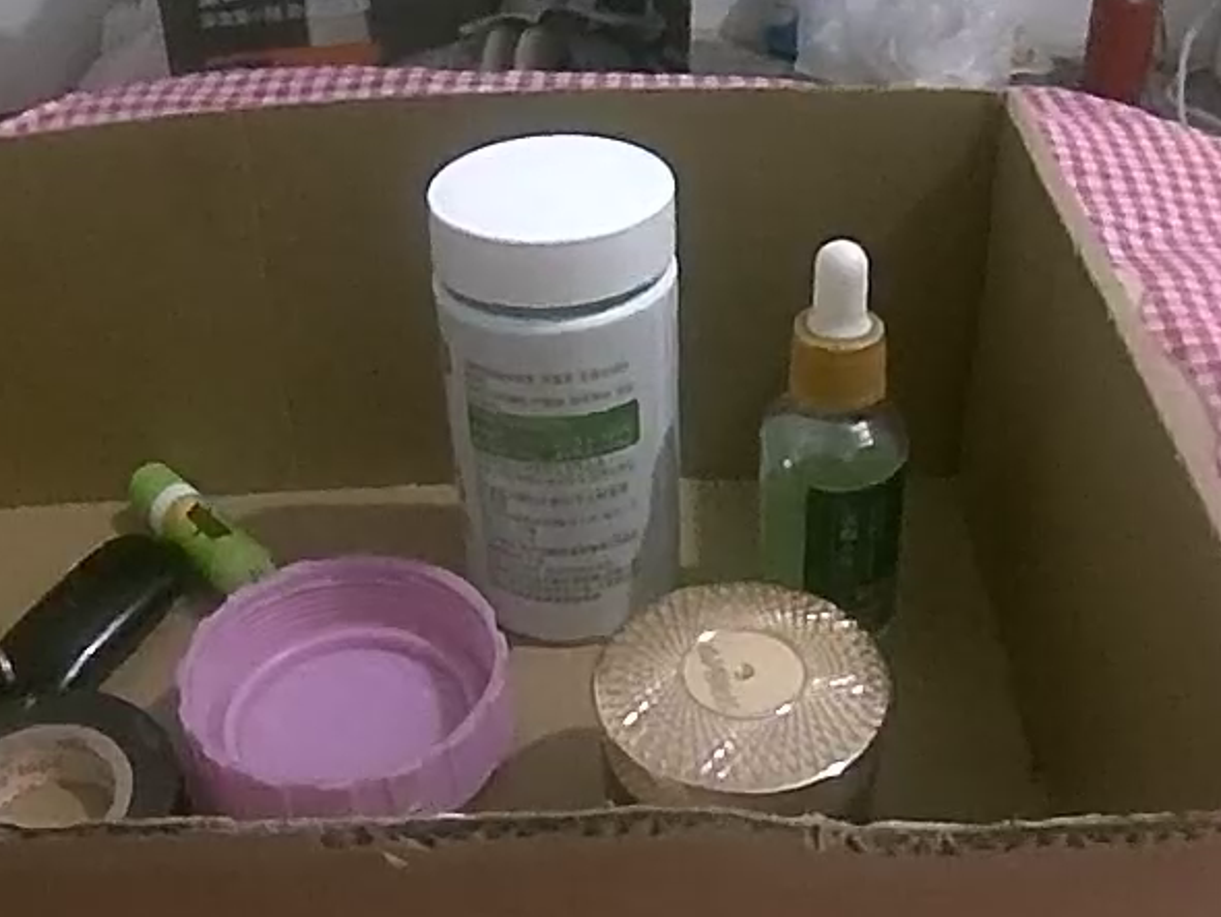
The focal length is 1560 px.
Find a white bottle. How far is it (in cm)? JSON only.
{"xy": [555, 381], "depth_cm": 32.0}
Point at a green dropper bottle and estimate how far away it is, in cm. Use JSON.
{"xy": [835, 454], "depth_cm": 33.5}
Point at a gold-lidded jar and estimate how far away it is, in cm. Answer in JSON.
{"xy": [739, 690], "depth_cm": 30.3}
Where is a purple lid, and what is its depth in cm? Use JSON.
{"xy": [342, 713], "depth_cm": 34.2}
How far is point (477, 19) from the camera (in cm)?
113.9
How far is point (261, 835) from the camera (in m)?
0.19
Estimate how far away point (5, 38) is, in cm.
143.1
